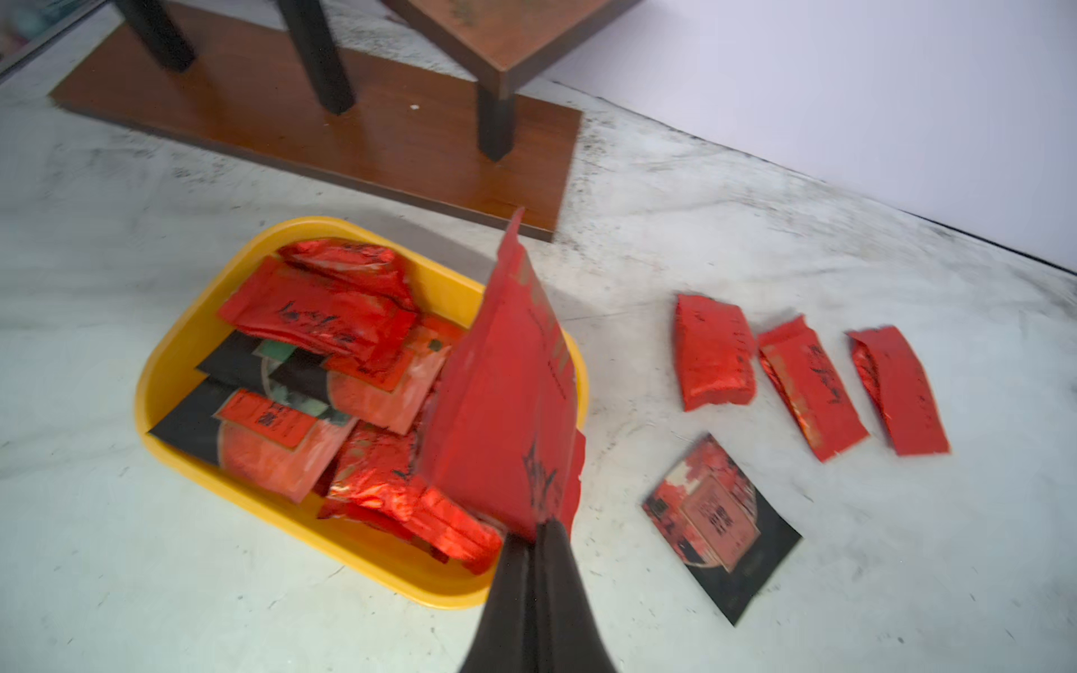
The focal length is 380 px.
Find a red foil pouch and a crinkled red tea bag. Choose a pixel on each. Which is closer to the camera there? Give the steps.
Red foil pouch: at (798, 368), depth ≈ 31.7 cm
Crinkled red tea bag: at (368, 264), depth ≈ 24.9 cm
Comparison: 24.9 < 31.7
Closer: crinkled red tea bag
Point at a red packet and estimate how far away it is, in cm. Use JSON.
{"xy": [884, 358], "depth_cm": 32.4}
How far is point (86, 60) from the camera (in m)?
0.354
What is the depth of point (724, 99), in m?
0.382
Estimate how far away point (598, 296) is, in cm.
33.8
